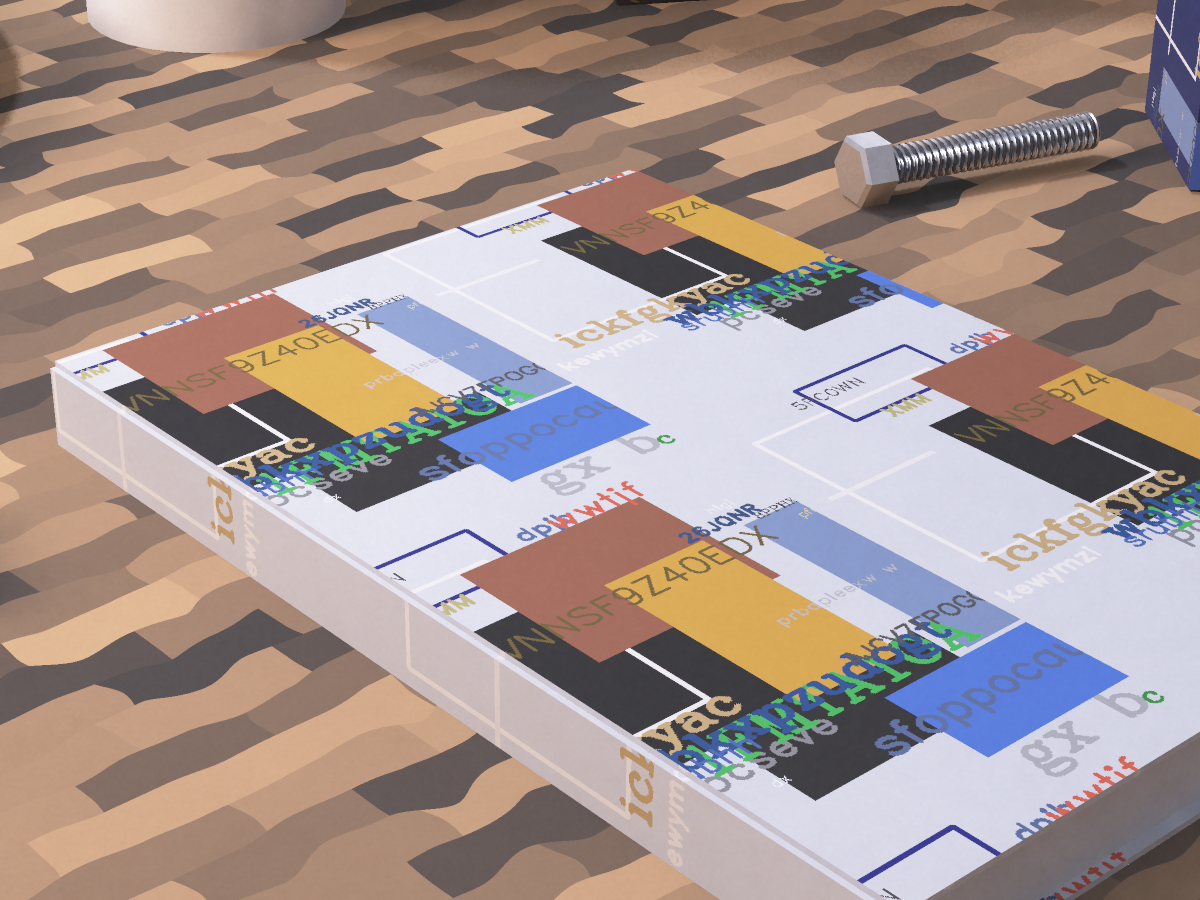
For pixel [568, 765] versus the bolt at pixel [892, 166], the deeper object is the bolt at pixel [892, 166].
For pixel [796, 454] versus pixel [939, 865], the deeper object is pixel [796, 454].
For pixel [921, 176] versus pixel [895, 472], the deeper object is pixel [921, 176].
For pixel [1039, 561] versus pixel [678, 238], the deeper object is pixel [678, 238].
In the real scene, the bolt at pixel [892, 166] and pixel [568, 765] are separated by 20.3 cm, point to point.
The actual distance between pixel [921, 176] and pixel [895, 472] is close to 14.2 cm.
